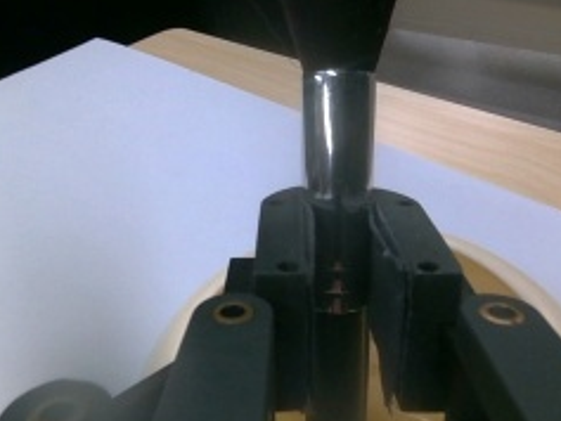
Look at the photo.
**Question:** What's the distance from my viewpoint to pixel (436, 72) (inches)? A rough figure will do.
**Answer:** about 69 inches

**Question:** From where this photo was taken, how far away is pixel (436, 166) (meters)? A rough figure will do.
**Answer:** about 0.31 meters

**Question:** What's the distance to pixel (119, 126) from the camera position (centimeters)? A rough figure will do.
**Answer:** about 41 centimeters

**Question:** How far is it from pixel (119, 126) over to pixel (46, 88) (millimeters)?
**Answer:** about 137 millimeters

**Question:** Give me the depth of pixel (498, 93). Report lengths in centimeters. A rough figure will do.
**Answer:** about 159 centimeters

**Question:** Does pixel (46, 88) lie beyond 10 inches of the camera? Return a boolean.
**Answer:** true

